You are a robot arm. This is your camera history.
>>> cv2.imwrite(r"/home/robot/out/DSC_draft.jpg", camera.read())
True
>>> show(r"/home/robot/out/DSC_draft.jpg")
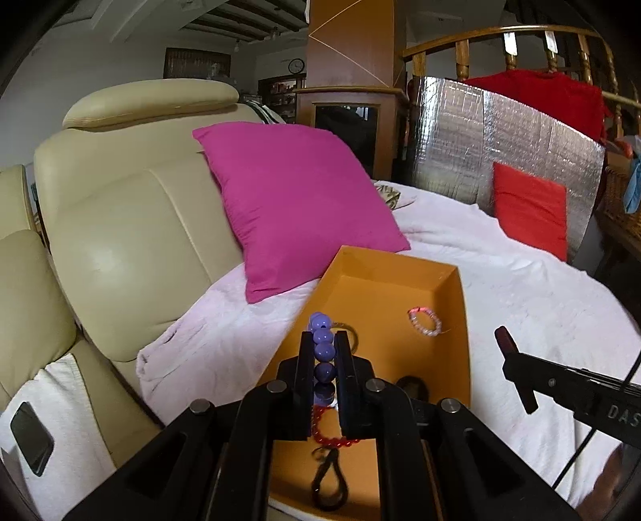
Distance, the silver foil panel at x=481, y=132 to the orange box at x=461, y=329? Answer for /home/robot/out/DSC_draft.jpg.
1018 millimeters
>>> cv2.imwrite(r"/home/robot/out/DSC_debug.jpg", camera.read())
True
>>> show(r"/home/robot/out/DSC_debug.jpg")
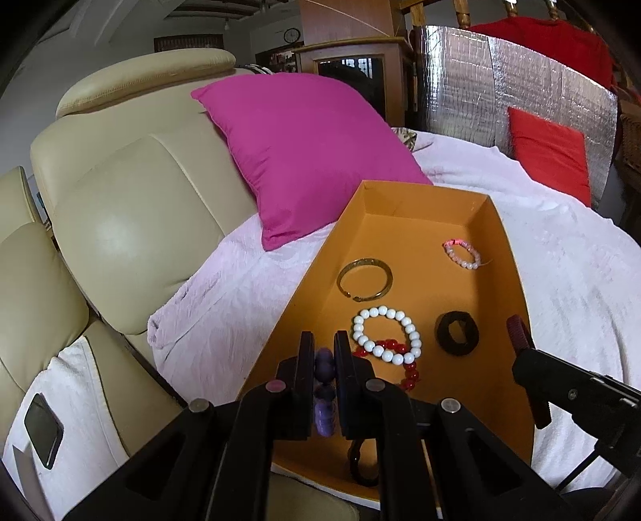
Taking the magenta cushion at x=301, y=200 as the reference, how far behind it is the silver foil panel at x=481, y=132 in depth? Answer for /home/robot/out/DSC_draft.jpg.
370 millimeters
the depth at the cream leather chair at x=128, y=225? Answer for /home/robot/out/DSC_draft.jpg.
305 millimeters
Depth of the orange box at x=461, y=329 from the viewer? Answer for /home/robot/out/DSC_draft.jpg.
267 millimeters
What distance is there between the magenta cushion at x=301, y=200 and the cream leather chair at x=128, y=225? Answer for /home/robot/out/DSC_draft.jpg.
300 millimeters
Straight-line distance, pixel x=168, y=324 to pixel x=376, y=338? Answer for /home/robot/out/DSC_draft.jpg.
319 millimeters
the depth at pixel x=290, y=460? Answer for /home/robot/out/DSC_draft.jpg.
190 millimeters
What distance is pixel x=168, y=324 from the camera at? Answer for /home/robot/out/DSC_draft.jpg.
335 millimeters
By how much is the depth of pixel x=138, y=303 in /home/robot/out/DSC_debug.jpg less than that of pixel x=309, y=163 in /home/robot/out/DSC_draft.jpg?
158 millimeters
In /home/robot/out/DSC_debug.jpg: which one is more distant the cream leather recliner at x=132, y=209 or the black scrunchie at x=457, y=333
The cream leather recliner
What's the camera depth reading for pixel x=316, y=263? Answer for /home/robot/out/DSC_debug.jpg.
236 millimeters
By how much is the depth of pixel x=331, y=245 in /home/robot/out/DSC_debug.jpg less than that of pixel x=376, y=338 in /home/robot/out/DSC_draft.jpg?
56 millimeters
